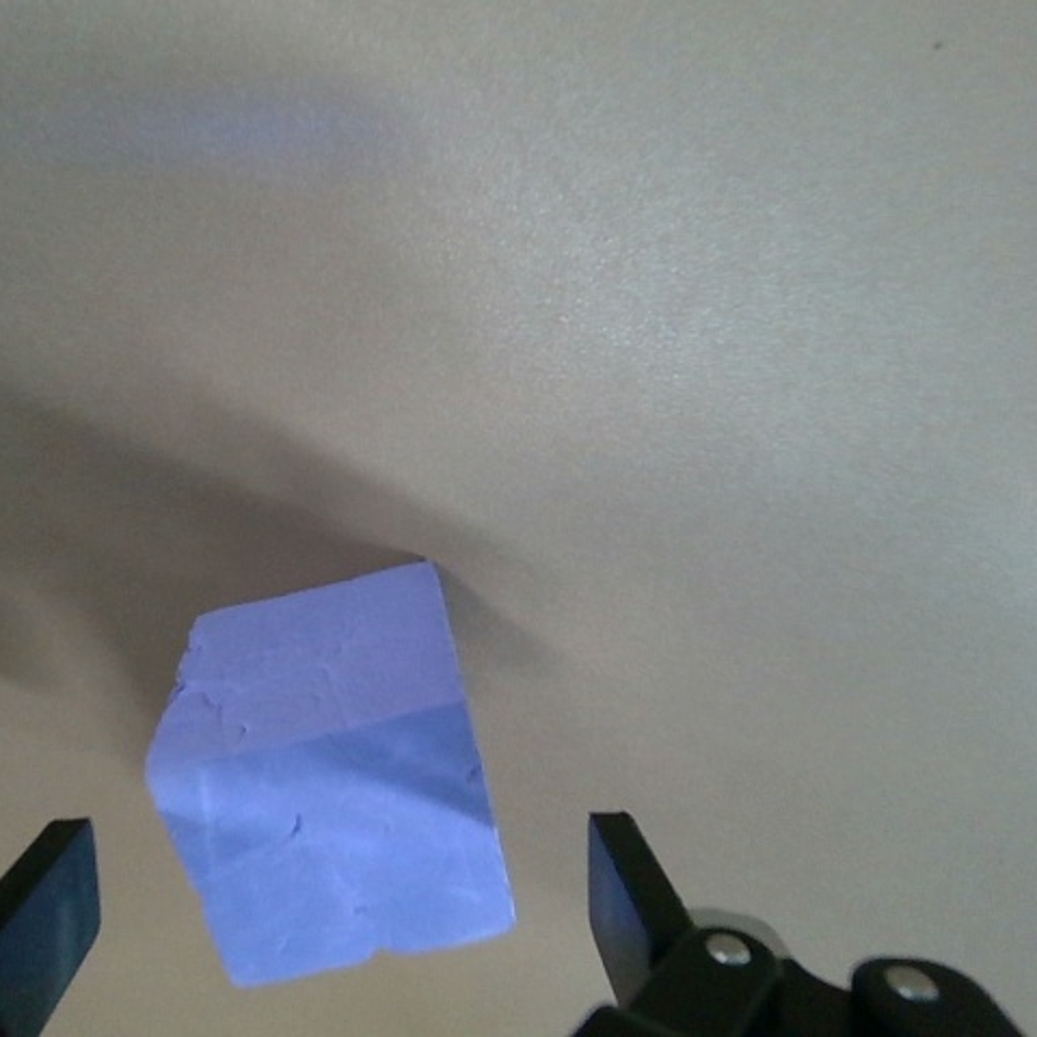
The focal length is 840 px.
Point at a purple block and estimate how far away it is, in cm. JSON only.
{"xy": [316, 783], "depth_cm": 15.0}
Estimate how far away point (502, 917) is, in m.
0.16
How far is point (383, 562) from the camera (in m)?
0.20
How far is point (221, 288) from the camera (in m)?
0.17
